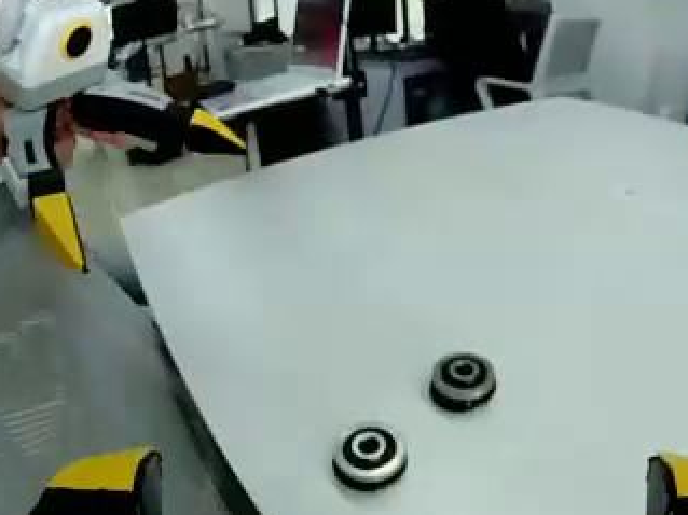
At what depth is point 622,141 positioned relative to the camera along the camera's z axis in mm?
757

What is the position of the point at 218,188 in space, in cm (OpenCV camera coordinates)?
(-19.8, -10.6, 69.5)

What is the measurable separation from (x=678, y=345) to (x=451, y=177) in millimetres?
410

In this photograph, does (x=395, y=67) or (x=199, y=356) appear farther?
(x=395, y=67)

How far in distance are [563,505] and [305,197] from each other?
50.1 cm

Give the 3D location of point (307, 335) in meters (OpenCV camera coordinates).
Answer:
(-0.030, 0.063, 0.368)

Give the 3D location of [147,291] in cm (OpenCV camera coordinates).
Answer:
(-20.7, 3.8, 44.9)

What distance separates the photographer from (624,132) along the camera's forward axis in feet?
2.652

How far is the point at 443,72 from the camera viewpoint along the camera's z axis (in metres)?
2.167

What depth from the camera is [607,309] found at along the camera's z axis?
1.134ft

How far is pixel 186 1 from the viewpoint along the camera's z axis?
3.922 m

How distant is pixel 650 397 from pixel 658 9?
247.2 cm

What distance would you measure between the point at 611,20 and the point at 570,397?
251.7 cm

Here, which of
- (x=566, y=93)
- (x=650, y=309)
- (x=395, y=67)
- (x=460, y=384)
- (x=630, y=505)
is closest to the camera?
(x=630, y=505)

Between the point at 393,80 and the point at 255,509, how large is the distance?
211.0cm

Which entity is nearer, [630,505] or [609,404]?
[630,505]

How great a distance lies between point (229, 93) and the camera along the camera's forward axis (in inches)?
34.68

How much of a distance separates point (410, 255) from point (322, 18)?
0.635 metres

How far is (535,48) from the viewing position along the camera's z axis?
202.1 centimetres

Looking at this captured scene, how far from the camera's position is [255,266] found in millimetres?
474

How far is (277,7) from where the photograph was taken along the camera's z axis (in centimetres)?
446.8

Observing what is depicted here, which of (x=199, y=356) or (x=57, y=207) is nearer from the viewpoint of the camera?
(x=57, y=207)

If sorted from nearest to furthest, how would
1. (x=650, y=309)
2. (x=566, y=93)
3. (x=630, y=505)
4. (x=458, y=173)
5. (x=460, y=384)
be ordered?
(x=630, y=505)
(x=460, y=384)
(x=650, y=309)
(x=458, y=173)
(x=566, y=93)
